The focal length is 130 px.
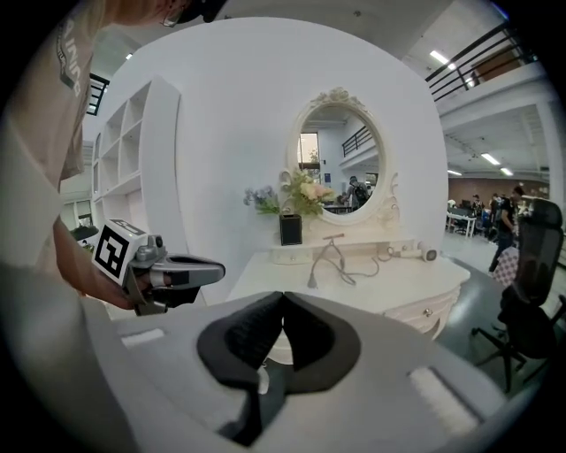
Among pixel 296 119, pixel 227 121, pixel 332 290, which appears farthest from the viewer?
pixel 227 121

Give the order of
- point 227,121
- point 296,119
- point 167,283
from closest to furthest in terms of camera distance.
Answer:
point 167,283, point 296,119, point 227,121

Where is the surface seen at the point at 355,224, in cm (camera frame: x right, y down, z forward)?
(38.0, -0.6, 65.3)

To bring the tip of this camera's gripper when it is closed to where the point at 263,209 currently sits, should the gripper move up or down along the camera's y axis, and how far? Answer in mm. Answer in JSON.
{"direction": "up", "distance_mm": 125}

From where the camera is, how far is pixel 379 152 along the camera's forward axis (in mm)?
593

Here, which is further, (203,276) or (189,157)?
(189,157)

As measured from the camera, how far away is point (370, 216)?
0.645 m

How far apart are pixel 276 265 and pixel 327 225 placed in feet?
1.072

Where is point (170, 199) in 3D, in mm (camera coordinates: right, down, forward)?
(-709, -162, 683)

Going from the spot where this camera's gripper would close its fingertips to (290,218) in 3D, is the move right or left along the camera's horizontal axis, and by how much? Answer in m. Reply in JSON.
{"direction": "right", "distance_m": 0.036}

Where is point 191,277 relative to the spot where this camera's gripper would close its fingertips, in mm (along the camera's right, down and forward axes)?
(-120, 19, 50)

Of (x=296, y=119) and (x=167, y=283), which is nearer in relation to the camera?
(x=167, y=283)

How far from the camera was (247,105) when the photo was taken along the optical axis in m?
0.593

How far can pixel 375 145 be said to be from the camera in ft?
1.976

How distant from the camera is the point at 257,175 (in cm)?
67.5

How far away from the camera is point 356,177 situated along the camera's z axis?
657mm

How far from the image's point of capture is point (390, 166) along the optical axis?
0.573m

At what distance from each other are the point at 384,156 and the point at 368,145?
10.8cm

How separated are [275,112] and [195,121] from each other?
521 millimetres

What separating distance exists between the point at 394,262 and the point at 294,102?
3.114 feet

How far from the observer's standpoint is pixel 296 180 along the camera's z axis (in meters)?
0.560

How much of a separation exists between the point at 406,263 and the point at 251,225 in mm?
803

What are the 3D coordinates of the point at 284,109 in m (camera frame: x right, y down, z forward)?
(0.004, -0.621, 0.583)

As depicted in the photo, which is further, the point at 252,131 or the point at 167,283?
the point at 252,131

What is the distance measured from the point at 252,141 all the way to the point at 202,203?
0.469 metres

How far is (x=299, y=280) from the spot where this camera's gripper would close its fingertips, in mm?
408

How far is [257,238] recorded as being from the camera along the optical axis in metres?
0.749
